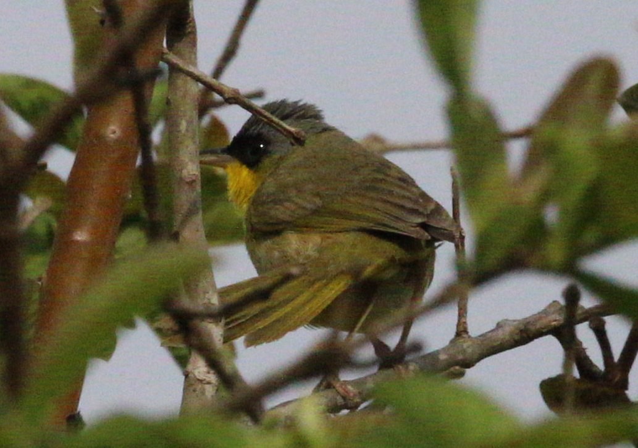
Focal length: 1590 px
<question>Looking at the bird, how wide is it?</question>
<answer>About 0.060 m, judging by the image.</answer>
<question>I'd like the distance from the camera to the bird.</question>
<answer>Somewhere near 0.430 m.</answer>
